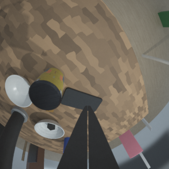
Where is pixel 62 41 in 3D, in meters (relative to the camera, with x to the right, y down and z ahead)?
(-0.065, -0.124, 0.203)

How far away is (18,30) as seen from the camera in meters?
0.153

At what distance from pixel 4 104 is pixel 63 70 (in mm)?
354

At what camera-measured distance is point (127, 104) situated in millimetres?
363

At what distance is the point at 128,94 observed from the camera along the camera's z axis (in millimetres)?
333

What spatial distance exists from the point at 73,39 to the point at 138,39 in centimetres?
151.7

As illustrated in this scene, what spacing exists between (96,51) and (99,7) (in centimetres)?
15.7

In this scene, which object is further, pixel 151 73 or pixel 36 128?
pixel 151 73

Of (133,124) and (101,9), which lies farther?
(133,124)

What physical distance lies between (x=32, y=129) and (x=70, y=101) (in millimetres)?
309

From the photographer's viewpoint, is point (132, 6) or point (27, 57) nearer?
point (27, 57)

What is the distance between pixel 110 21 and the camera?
0.633 feet

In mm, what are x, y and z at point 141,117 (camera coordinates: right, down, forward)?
(445, 263, 481)

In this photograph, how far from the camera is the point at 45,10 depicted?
0.484ft

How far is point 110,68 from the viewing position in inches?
10.38

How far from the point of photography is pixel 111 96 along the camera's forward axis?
31.7cm

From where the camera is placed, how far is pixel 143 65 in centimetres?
132.5

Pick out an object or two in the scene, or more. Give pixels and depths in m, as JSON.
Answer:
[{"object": "phone", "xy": [80, 99], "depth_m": 0.286}, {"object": "can", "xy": [47, 90], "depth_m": 0.141}, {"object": "block", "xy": [51, 127], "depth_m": 0.295}, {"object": "bowl", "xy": [18, 90], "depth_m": 0.231}]
